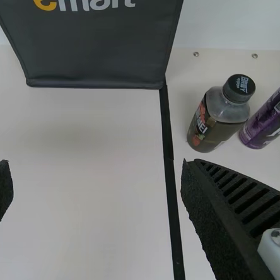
Q1. The bottle at (219,115) less wide than 0.2 m? Yes or no?
A1. Yes

Q2. Distance between the purple can at (278,113) and the bottle at (219,115) please
Use a full sentence.
A2. The 3D distance between the purple can at (278,113) and the bottle at (219,115) comes to 0.104 m.

